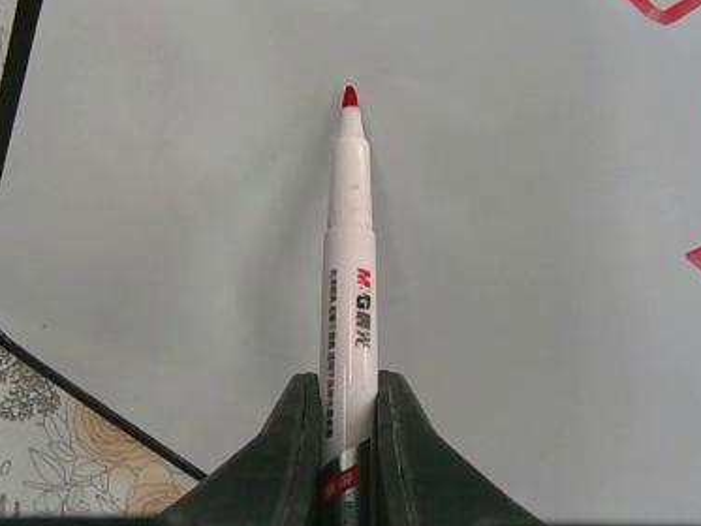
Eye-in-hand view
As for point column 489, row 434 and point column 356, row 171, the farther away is point column 489, row 434.
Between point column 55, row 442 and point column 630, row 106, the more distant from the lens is point column 55, row 442.
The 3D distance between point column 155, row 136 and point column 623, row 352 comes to 13 cm.
